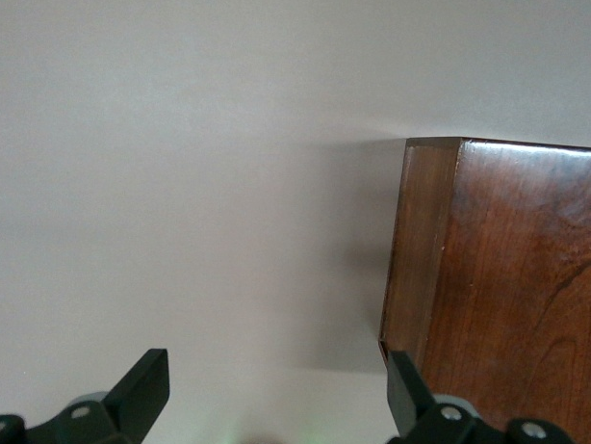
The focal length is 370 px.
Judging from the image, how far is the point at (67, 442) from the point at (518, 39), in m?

About 0.663 metres, straight-line.

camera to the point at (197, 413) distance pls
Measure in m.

The camera is 0.682 metres from the point at (197, 413).

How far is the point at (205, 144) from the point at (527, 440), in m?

Estimated: 0.557 metres.

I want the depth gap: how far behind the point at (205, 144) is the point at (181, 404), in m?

0.097 metres farther.

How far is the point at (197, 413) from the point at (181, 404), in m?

Close to 0.035 metres.

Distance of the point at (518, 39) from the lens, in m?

It's roughly 0.534 metres from the lens.

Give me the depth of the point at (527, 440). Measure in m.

0.090 metres.

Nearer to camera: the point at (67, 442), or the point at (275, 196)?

The point at (67, 442).

